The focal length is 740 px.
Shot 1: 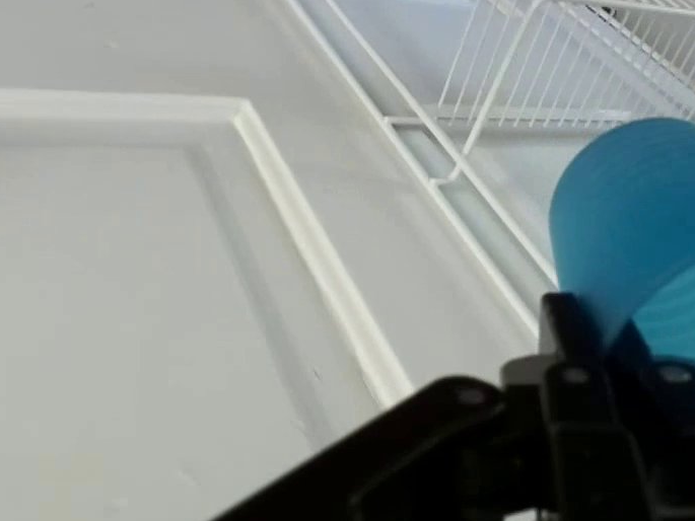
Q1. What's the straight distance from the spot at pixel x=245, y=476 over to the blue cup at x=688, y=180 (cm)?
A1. My estimate is 18.2 cm.

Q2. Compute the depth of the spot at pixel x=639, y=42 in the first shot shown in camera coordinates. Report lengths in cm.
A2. 67.5 cm.

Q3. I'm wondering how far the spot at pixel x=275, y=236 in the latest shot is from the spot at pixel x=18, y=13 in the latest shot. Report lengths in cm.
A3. Roughly 22.0 cm in a straight line.

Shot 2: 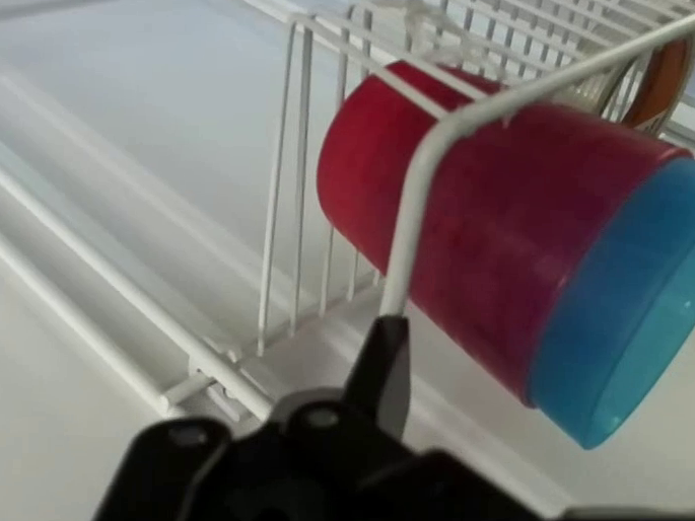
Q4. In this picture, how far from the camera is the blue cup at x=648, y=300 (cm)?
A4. Maybe 15.4 cm.

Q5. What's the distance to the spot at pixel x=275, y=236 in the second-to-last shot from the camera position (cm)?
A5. I'd say 36.6 cm.

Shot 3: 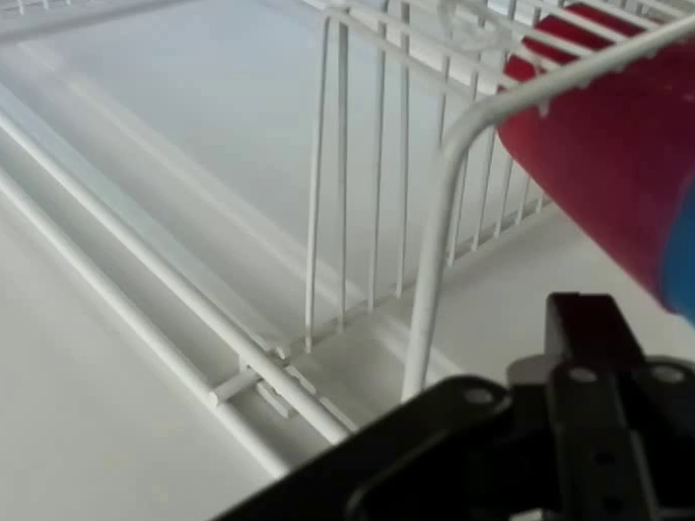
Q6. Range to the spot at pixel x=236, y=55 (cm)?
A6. About 43.7 cm from the camera.

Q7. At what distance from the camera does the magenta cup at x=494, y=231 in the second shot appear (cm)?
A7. About 17.4 cm.

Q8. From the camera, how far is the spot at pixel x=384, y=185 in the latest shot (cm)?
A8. 34.2 cm, roughly.

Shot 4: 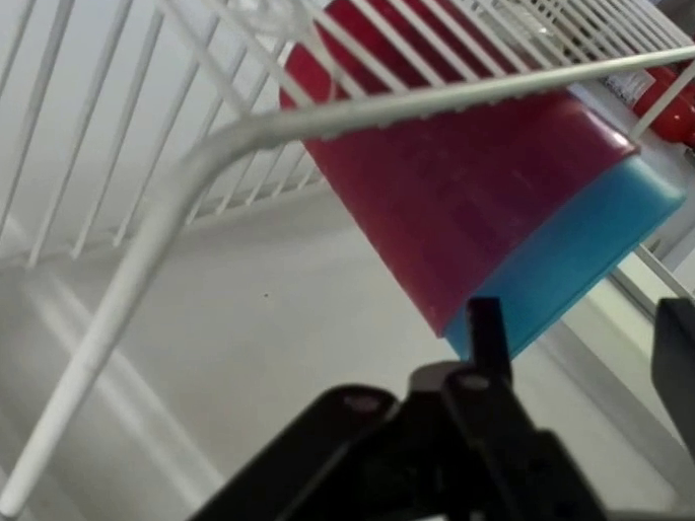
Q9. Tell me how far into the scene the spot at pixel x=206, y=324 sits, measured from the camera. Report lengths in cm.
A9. Approximately 25.6 cm.

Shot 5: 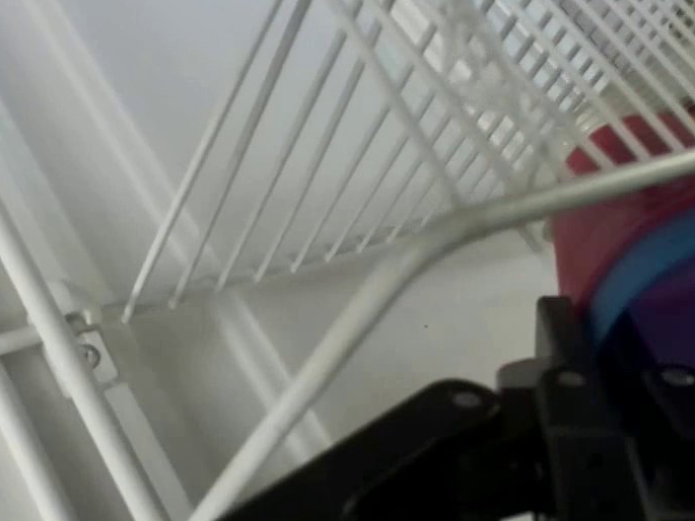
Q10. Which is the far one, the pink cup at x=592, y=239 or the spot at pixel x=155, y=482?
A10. The spot at pixel x=155, y=482 is the more distant one.

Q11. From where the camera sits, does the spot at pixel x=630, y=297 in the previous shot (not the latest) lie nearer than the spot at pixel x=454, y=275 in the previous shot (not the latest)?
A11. No

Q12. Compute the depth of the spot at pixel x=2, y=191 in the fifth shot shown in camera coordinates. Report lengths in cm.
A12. 23.8 cm, roughly.

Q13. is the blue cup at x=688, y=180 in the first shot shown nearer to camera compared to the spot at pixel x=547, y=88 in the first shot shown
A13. Yes

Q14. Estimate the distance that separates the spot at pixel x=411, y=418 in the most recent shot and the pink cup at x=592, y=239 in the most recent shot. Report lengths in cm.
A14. Just about 6.7 cm.

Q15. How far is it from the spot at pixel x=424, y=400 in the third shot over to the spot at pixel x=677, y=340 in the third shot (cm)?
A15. 19.0 cm

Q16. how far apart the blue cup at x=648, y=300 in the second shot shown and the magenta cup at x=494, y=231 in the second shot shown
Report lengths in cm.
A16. ~3.9 cm

